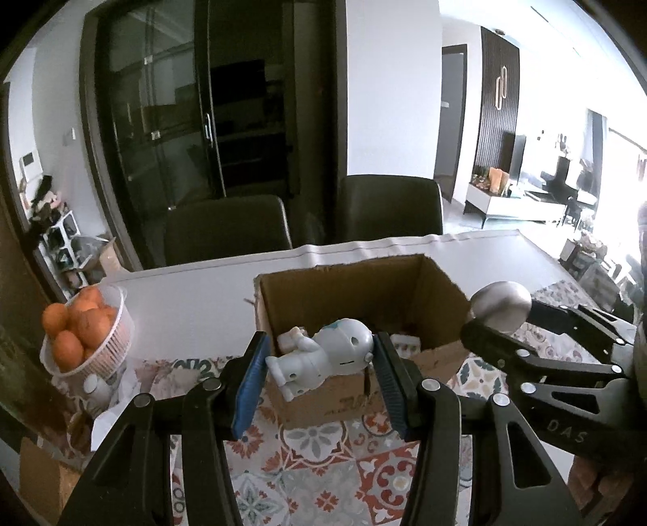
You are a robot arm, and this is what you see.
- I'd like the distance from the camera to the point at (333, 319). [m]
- 0.362 m from the camera.
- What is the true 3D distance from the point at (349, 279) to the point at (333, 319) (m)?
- Best guess: 0.077 m.
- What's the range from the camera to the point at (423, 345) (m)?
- Around 0.357 m.
